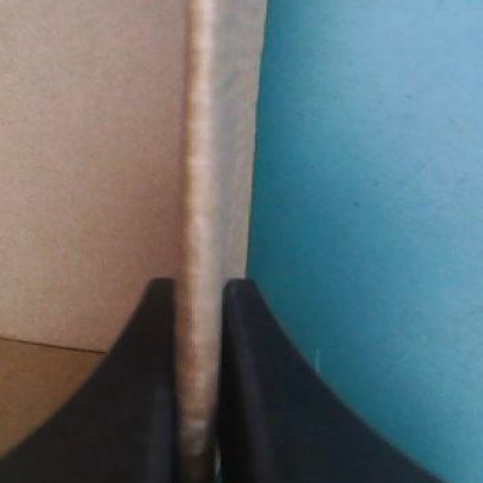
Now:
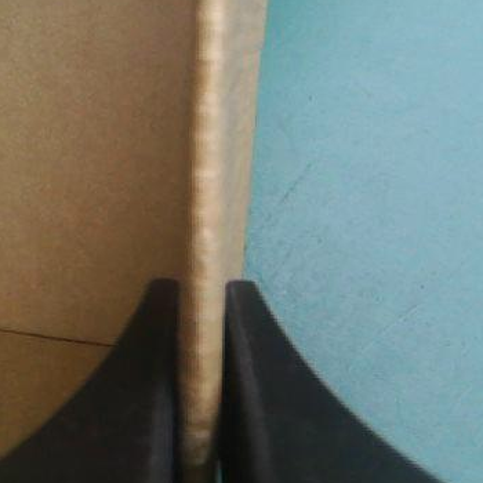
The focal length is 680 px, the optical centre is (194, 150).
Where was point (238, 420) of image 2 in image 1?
on the gripper
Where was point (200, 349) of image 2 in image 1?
moved
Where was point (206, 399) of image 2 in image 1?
moved
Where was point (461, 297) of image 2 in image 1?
[399, 206]
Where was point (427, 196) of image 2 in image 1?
[352, 59]
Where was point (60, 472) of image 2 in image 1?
on the gripper
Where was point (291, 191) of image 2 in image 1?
hidden
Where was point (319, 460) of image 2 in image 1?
on the gripper
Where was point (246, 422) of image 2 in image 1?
on the gripper
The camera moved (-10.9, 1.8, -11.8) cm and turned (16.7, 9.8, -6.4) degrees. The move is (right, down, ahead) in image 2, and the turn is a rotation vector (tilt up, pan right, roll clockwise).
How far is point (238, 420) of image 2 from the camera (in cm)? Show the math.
Match in image 1: it moves with the camera, so can't triangulate
Estimated depth ~ 8.4 cm
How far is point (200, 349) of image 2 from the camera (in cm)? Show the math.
Match in image 1: it moved, so can't triangulate
Estimated depth ~ 9.7 cm
